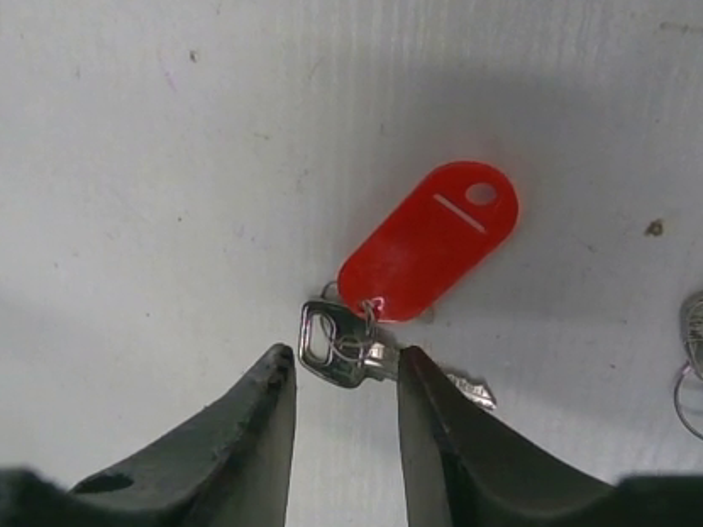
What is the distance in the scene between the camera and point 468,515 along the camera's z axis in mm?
66

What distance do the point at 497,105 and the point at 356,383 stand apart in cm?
7.9

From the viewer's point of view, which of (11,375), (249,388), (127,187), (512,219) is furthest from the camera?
(11,375)

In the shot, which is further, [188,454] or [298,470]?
[298,470]

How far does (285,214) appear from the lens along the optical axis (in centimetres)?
16.5

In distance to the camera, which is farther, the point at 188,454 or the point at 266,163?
the point at 266,163

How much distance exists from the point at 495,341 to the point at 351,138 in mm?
57

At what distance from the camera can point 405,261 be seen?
150 millimetres

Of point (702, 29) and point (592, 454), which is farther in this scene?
point (592, 454)

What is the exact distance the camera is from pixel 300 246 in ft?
0.55

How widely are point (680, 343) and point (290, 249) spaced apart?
9.2 cm

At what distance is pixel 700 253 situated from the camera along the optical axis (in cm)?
12.7

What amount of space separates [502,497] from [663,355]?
8.5cm

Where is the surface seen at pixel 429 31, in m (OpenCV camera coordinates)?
(0.016, -0.047, 0.135)

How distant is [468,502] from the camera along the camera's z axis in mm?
69

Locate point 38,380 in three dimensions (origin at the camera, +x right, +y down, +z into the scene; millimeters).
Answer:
(-112, 42, 234)

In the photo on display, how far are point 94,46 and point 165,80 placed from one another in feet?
0.08

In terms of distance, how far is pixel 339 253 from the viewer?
0.531 feet

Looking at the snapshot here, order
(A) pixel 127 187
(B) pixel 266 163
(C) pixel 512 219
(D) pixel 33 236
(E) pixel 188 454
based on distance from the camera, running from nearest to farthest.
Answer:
(E) pixel 188 454, (C) pixel 512 219, (B) pixel 266 163, (A) pixel 127 187, (D) pixel 33 236

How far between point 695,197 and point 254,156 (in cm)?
9.8

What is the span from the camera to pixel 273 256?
0.17 metres

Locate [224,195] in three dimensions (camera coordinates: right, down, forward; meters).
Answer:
(-0.033, -0.017, 0.171)

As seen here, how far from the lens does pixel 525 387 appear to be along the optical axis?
0.502 ft
